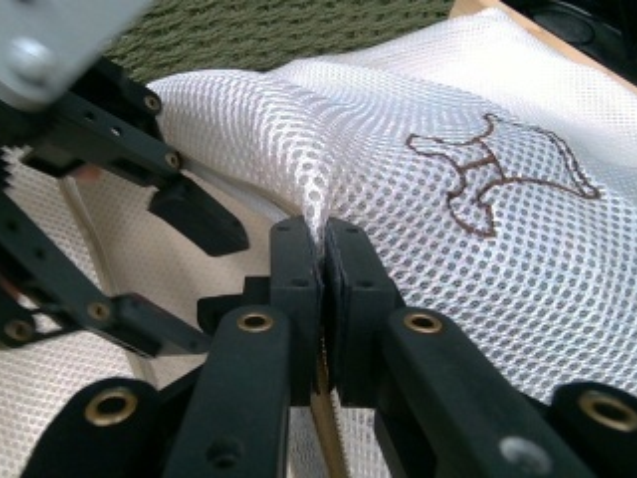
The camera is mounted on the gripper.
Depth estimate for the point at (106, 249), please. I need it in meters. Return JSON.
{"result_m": 0.235}
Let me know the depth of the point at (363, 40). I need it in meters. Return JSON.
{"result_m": 0.342}
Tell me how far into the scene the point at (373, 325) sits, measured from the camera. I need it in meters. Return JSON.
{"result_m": 0.081}
